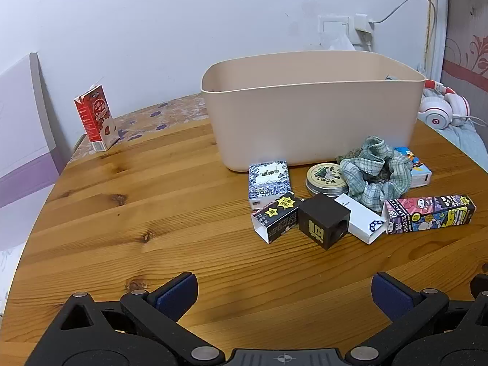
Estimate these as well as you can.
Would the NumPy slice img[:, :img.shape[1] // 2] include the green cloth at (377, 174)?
no
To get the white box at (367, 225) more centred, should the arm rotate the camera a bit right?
yes
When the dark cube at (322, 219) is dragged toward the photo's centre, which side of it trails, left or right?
right
